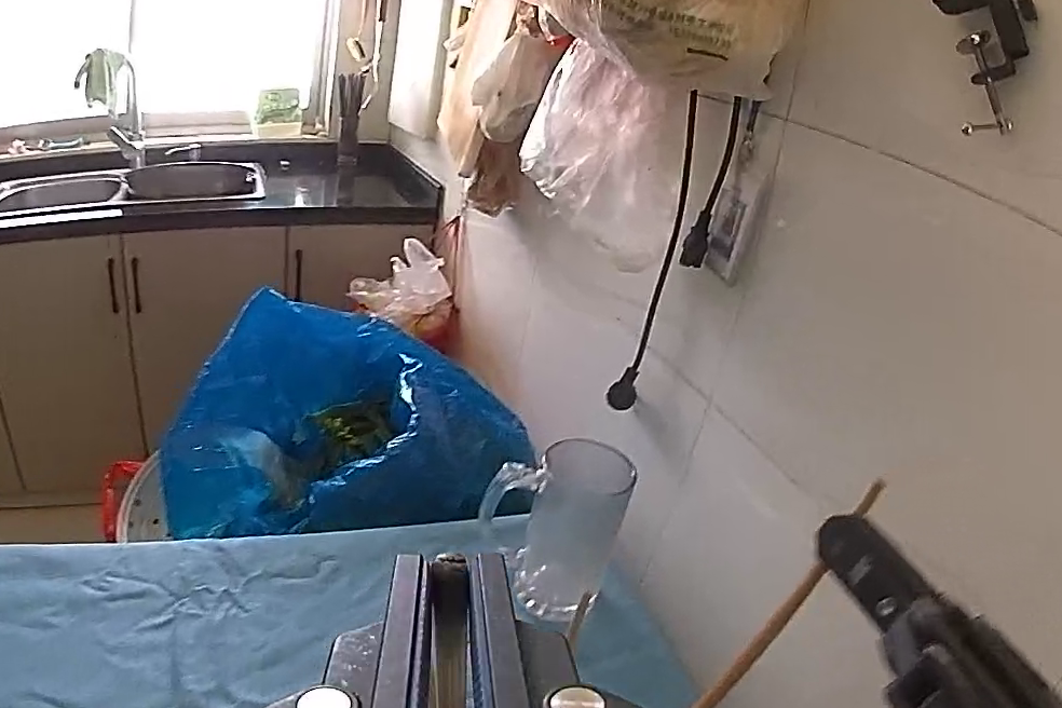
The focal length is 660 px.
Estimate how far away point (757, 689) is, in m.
0.578
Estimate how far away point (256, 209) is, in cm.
134.3
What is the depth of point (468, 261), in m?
1.313
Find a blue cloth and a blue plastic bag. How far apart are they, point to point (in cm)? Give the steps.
Blue cloth: pixel (22, 657), depth ≈ 43.9 cm
Blue plastic bag: pixel (322, 418), depth ≈ 90.3 cm
Gap across the image ≈ 26.3 cm
Depth gap = 90.3 - 43.9 = 46.4 cm
Distance = sqrt(gap across the image^2 + depth gap^2) = sqrt(26.3^2 + 46.4^2) = 53.3 cm
